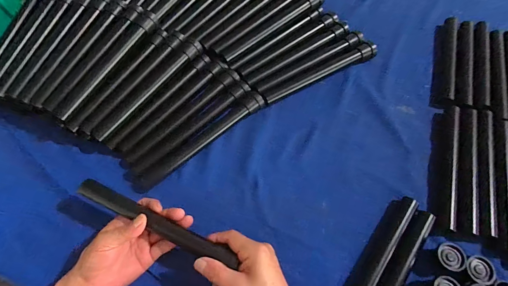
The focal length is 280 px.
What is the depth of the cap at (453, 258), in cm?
38.6
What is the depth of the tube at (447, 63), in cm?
54.0
